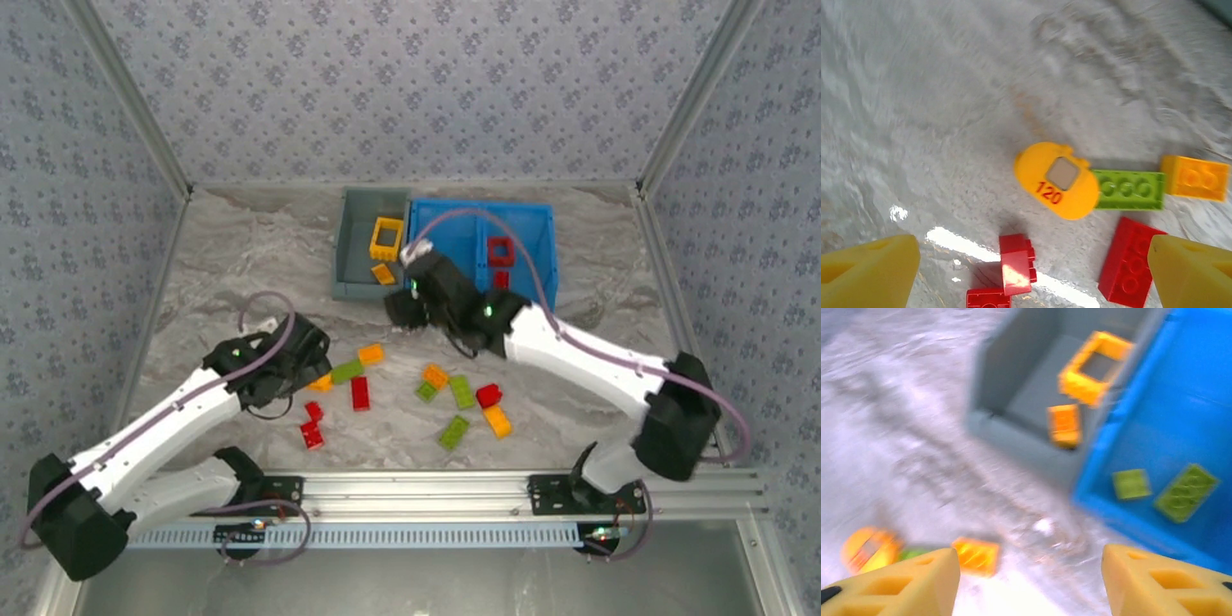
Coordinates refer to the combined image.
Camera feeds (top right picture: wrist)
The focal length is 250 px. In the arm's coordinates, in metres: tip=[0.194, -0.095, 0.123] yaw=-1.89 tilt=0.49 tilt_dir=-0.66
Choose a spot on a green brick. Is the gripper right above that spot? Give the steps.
Green brick: at (1128, 190)
Spot straight below the gripper: (1009, 201)
Offset right in the picture: about 0.096 m
Offset up in the picture: about 0.009 m
Picture right, in the arm's axes = (cos(yaw), sin(yaw)) = (cos(-1.89), sin(-1.89)) = (-0.314, -0.949)
Picture up, in the arm's axes = (-sin(yaw), cos(yaw)) = (0.949, -0.314)
Move = offset right * picture right + offset up * picture up = 0.096 * (-0.314, -0.949) + 0.009 * (0.949, -0.314) = (-0.022, -0.094) m
New position = tip + move = (0.194, -0.095) + (-0.022, -0.094) = (0.172, -0.189) m
Distance to move = sqrt((-0.022)^2 + (-0.094)^2) = 0.097 m
Lined up (within 0.02 m)? 0.097 >= 0.02, so no
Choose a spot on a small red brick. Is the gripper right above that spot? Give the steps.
Small red brick: at (1017, 260)
Spot straight below the gripper: (1009, 201)
Offset right in the picture: about 0.003 m
Offset up in the picture: about -0.035 m
Picture right, in the arm's axes = (cos(yaw), sin(yaw)) = (cos(-1.89), sin(-1.89)) = (-0.314, -0.949)
Picture up, in the arm's axes = (-sin(yaw), cos(yaw)) = (0.949, -0.314)
Move = offset right * picture right + offset up * picture up = 0.003 * (-0.314, -0.949) + (-0.035) * (0.949, -0.314) = (-0.034, 0.008) m
New position = tip + move = (0.194, -0.095) + (-0.034, 0.008) = (0.160, -0.087) m
Distance to move = sqrt((-0.034)^2 + 0.008^2) = 0.035 m
Lined up (within 0.02 m)? 0.035 >= 0.02, so no
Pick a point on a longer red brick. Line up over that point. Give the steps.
Longer red brick: at (1130, 260)
Spot straight below the gripper: (1009, 201)
Offset right in the picture: about 0.092 m
Offset up in the picture: about -0.045 m
Picture right, in the arm's axes = (cos(yaw), sin(yaw)) = (cos(-1.89), sin(-1.89)) = (-0.314, -0.949)
Picture up, in the arm's axes = (-sin(yaw), cos(yaw)) = (0.949, -0.314)
Move = offset right * picture right + offset up * picture up = 0.092 * (-0.314, -0.949) + (-0.045) * (0.949, -0.314) = (-0.072, -0.073) m
New position = tip + move = (0.194, -0.095) + (-0.072, -0.073) = (0.122, -0.168) m
Distance to move = sqrt((-0.072)^2 + (-0.073)^2) = 0.103 m
Lined up to begin with (within 0.02 m)? 0.103 >= 0.02, so no
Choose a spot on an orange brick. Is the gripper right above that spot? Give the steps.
Orange brick: at (1195, 178)
Spot straight below the gripper: (1009, 201)
Offset right in the picture: about 0.146 m
Offset up in the picture: about 0.018 m
Picture right, in the arm's axes = (cos(yaw), sin(yaw)) = (cos(-1.89), sin(-1.89)) = (-0.314, -0.949)
Picture up, in the arm's axes = (-sin(yaw), cos(yaw)) = (0.949, -0.314)
Move = offset right * picture right + offset up * picture up = 0.146 * (-0.314, -0.949) + 0.018 * (0.949, -0.314) = (-0.029, -0.144) m
New position = tip + move = (0.194, -0.095) + (-0.029, -0.144) = (0.165, -0.239) m
Distance to move = sqrt((-0.029)^2 + (-0.144)^2) = 0.147 m
Lined up (within 0.02 m)? 0.147 >= 0.02, so no
